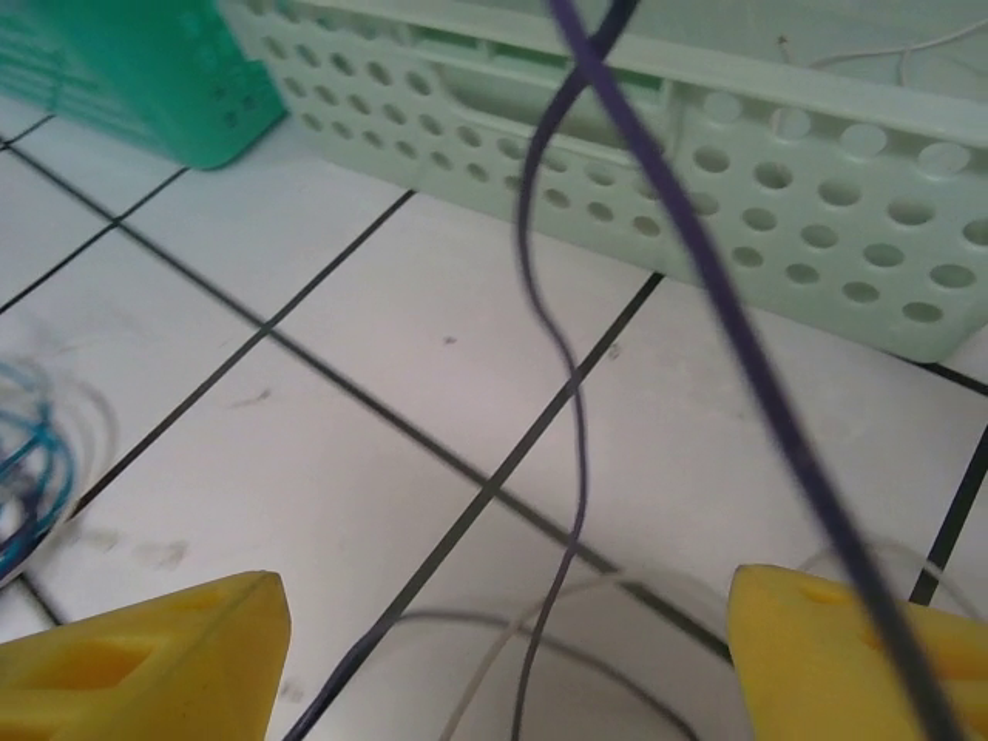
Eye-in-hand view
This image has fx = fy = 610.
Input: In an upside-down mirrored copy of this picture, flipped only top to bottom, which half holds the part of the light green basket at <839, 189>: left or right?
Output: right
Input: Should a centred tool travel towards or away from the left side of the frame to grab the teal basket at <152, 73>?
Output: towards
